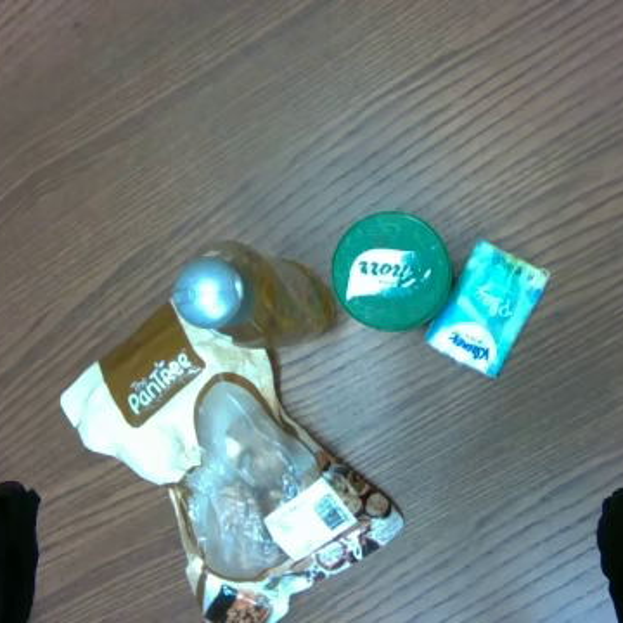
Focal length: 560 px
Quick check: the green-lidded jar or the teal wipes packet, which is closer to the claw?
The green-lidded jar.
